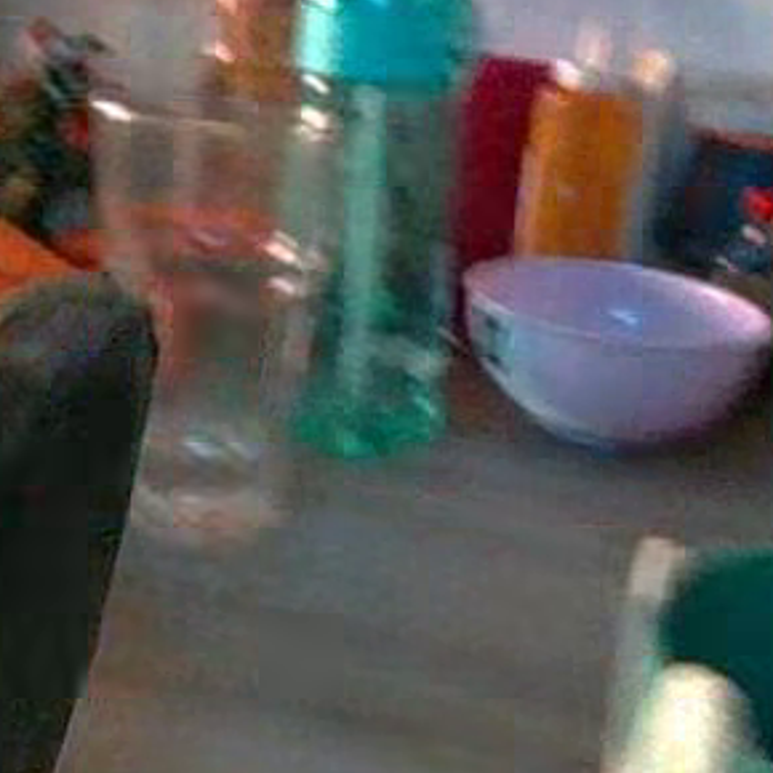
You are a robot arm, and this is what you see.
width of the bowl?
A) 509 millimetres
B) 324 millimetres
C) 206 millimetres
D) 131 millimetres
D
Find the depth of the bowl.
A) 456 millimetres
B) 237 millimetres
A
